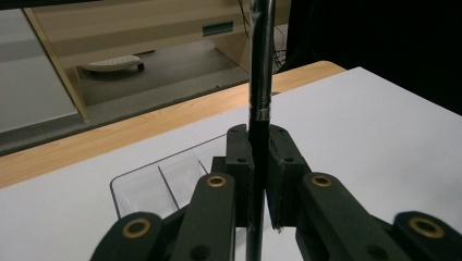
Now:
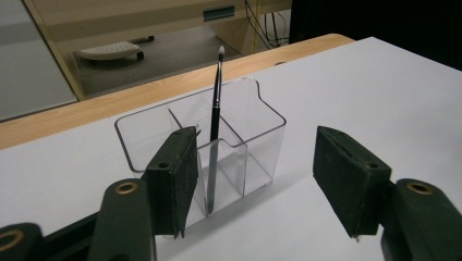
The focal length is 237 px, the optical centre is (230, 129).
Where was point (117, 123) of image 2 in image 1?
[112, 183]
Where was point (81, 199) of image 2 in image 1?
[79, 239]
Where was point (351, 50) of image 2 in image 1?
[340, 81]
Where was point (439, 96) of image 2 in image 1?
[419, 132]
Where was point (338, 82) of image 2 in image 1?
[324, 116]
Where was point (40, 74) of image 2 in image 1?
[43, 88]
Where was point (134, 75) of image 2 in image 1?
[134, 87]
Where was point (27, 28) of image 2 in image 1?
[32, 45]
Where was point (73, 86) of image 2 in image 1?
[74, 99]
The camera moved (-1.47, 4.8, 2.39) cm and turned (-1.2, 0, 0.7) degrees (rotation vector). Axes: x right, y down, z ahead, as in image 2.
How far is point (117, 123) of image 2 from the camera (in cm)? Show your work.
Match in image 1: (112, 183)
Lens distortion: small
With the camera's turn undone = (112, 183) rotated by (1.2, 0, -0.7) degrees = (113, 179)
Parallax in y = 179 - 123 = 56 px
Pixels from centre = 179 - 129 = 50 px
Depth = (focal length * move down - pixels from centre * move ahead) / parallax = (237 * 4.8 - 50 * 2.39) / 56 = (1137.6 - 119.5) / 56 = 1018.1 / 56 = 18.2 cm
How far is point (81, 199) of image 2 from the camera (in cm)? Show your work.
Match in image 1: (79, 239)
Lens distortion: small
With the camera's turn undone = (79, 239) rotated by (1.2, 0, -0.7) degrees = (82, 235)
Parallax in y = 235 - 199 = 36 px
Pixels from centre = 235 - 129 = 106 px
Depth = (focal length * move down - pixels from centre * move ahead) / parallax = (237 * 4.8 - 106 * 2.39) / 36 = (1137.6 - 253.34) / 36 = 884.26 / 36 = 24.6 cm
